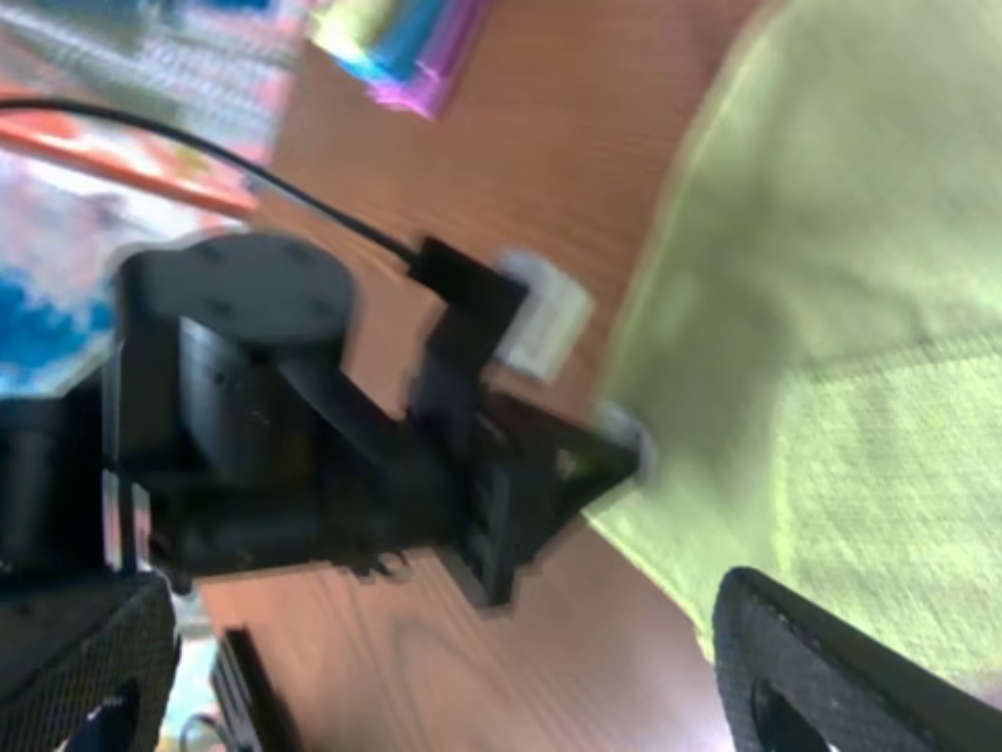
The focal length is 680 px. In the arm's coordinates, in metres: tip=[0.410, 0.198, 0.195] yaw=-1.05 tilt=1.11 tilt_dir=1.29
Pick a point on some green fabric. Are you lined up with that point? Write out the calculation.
Green fabric: at (863, 362)
Where the gripper would land if lowered straight down: (969, 592)
Offset right in the picture ≈ -0.018 m
Offset up in the picture ≈ 0.079 m
Picture right, in the arm's axes = (cos(yaw), sin(yaw)) = (cos(-1.05), sin(-1.05)) = (0.498, -0.867)
Picture up, in the arm's axes = (-sin(yaw), cos(yaw)) = (0.867, 0.498)
Move = offset right × picture right + offset up × picture up = -0.018 × (0.498, -0.867) + 0.079 × (0.867, 0.498) = (0.060, 0.055) m
New position = tip + move = (0.410, 0.198) + (0.060, 0.055) = (0.470, 0.253) m
Length of the move = √(0.060² + 0.055²) = 0.081 m
Lined up (within 0.02 m)? 0.081 ≥ 0.02, so no
